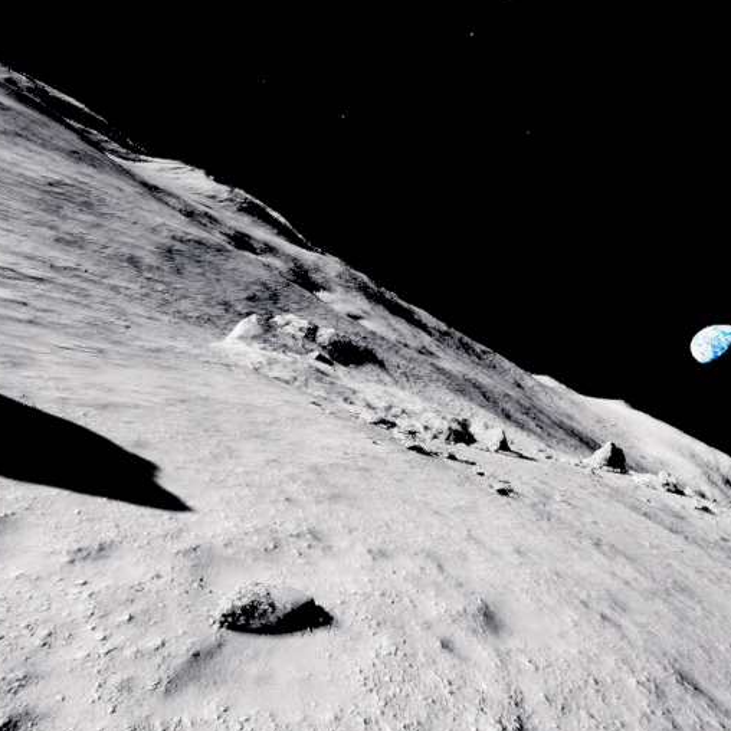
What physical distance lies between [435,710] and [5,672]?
3497 mm

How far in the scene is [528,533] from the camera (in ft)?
40.1

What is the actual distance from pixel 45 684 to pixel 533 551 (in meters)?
9.53

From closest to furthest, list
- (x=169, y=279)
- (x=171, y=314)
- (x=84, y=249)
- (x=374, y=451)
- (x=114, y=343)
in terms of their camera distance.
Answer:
(x=374, y=451) → (x=114, y=343) → (x=171, y=314) → (x=84, y=249) → (x=169, y=279)

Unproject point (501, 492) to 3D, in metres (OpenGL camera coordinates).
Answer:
(4.90, -4.52, -16.43)

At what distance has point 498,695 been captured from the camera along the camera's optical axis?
4.97 meters

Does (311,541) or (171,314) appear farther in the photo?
(171,314)

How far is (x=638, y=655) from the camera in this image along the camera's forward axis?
22.8 ft

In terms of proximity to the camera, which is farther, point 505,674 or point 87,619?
point 505,674

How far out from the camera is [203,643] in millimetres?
4488

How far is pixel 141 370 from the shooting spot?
17.0 meters

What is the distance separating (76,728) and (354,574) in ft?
12.8

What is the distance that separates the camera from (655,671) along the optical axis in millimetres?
6687

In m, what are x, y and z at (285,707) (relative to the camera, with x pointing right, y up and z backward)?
(-0.63, -2.79, -4.02)

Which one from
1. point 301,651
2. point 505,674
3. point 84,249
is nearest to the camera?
point 301,651

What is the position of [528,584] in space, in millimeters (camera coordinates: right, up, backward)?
(2994, -3967, -8434)

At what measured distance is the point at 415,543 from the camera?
29.0 feet

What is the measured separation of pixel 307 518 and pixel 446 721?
4.43 m

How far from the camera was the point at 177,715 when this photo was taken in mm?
3660

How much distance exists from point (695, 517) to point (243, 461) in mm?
30921

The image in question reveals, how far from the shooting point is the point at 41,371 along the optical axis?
484 inches

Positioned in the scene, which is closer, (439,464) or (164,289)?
(439,464)

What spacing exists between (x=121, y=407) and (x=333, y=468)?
5.35 metres
